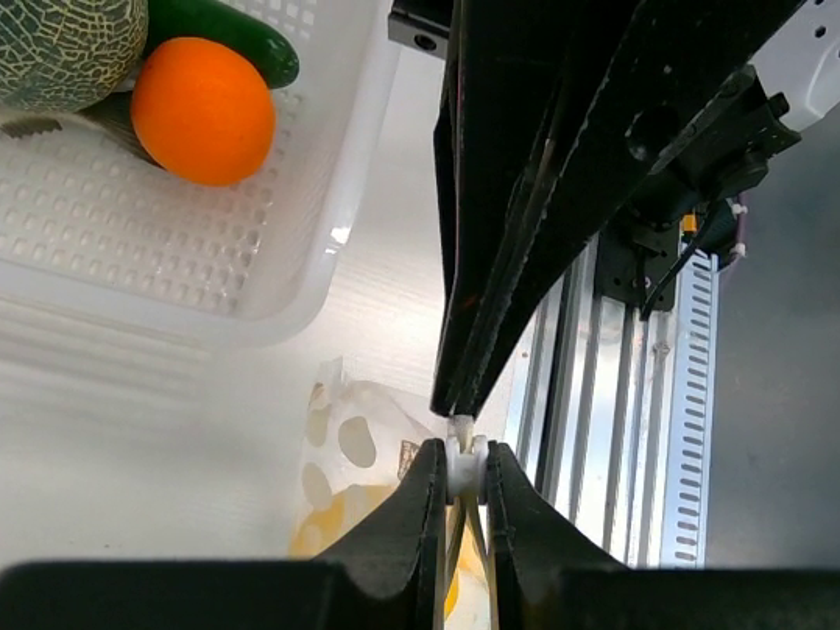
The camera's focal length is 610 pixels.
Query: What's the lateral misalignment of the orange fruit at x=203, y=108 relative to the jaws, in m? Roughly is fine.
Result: left 0.15
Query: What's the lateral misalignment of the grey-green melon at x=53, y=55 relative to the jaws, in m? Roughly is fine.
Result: left 0.19
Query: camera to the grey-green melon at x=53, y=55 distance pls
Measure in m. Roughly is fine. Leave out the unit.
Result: 0.27
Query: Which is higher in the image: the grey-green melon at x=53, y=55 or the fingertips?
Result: the grey-green melon at x=53, y=55
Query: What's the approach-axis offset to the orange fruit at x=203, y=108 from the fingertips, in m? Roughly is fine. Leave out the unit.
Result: 0.23
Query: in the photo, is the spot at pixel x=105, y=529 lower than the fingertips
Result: yes
